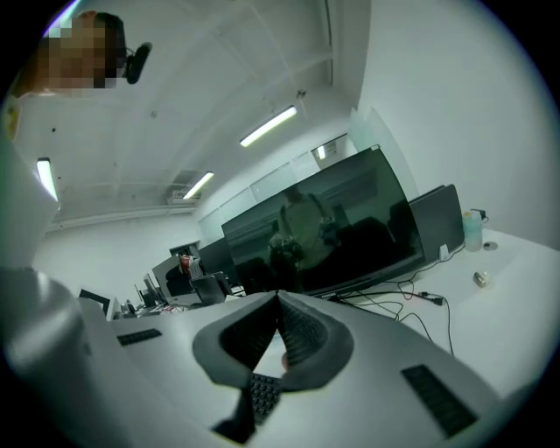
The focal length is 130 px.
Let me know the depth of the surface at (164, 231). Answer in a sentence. The distance between the lens and the surface at (164, 231) is 3.09m.
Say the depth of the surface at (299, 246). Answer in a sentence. The camera is separated from the surface at (299, 246) by 0.38m.
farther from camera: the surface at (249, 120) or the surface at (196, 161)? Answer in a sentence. Between the surface at (249, 120) and the surface at (196, 161), the object deeper in the scene is the surface at (196, 161).
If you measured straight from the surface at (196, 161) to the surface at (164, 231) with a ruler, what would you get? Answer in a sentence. From the surface at (196, 161) to the surface at (164, 231) it is 2.15m.
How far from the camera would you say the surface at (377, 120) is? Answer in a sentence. The surface at (377, 120) has a depth from the camera of 1.36m.
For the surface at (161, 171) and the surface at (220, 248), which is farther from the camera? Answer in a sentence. Between the surface at (220, 248) and the surface at (161, 171), the one that lies farther from the camera is the surface at (161, 171).
